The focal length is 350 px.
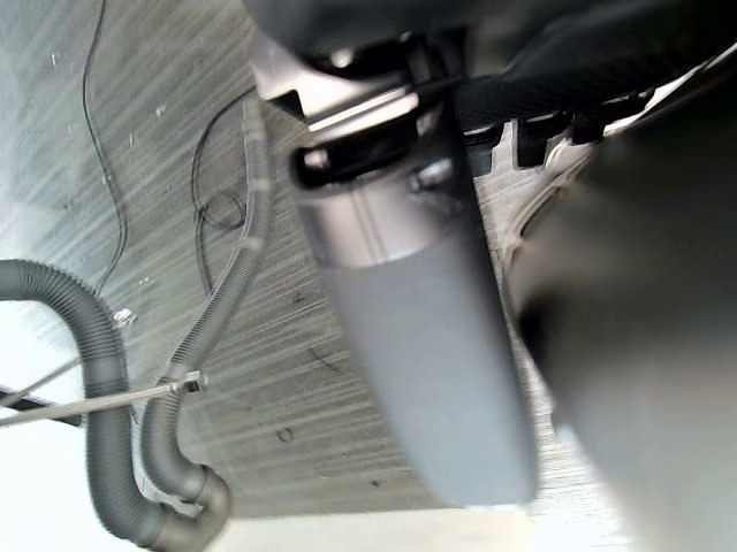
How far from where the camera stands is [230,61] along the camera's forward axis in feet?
2.157

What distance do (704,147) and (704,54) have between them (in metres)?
0.052

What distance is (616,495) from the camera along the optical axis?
2.58 inches

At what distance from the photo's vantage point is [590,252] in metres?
0.103

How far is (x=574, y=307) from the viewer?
0.089 m

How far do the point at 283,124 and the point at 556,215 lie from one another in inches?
24.36

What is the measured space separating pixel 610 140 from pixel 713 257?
92 millimetres

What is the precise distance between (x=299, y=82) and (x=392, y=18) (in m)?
0.015

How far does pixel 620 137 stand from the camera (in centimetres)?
13.9

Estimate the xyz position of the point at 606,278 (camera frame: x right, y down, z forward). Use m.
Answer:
(0.059, 0.000, 0.090)

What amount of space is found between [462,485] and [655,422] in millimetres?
38

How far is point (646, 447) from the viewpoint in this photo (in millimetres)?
66

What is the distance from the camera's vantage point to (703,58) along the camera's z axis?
0.186 feet

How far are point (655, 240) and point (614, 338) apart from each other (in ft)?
0.111

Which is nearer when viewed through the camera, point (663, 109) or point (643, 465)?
point (643, 465)

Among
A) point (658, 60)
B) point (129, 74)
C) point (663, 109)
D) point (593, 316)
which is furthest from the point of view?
point (129, 74)

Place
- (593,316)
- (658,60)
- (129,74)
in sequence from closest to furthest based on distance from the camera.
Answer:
(658,60) < (593,316) < (129,74)

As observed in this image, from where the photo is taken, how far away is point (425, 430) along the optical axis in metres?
0.060

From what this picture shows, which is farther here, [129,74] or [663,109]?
[129,74]

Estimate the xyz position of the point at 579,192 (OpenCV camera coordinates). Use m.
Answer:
(0.080, -0.034, 0.137)

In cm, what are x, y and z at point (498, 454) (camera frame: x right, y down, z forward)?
(2.2, 3.1, 6.2)

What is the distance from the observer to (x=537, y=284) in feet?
0.364

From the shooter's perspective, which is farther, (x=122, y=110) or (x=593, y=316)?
(x=122, y=110)
